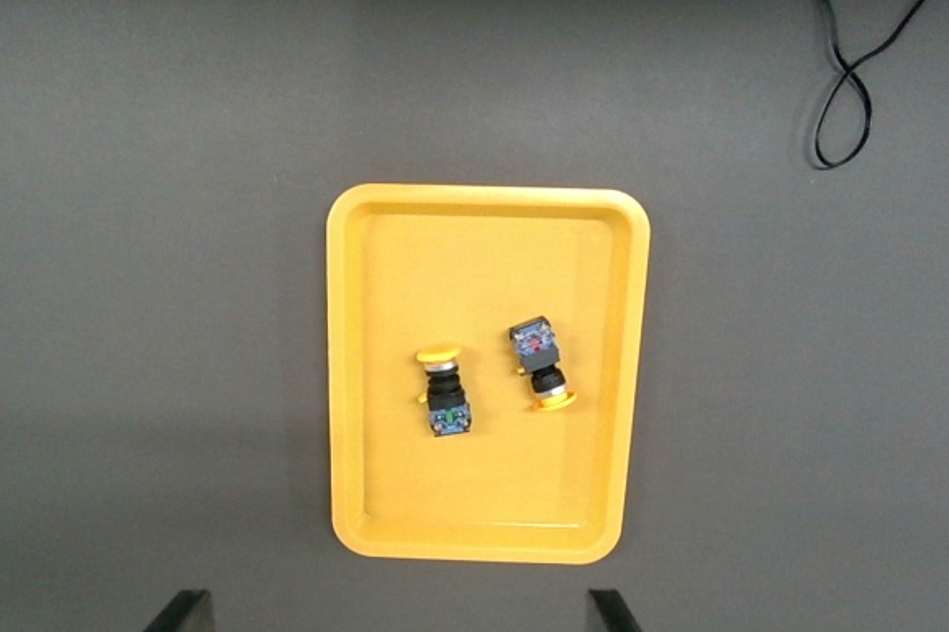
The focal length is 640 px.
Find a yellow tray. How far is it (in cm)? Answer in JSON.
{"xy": [433, 264], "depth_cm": 55.5}
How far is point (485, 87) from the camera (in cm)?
52.2
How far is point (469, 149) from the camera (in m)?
0.534
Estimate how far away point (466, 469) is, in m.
0.598
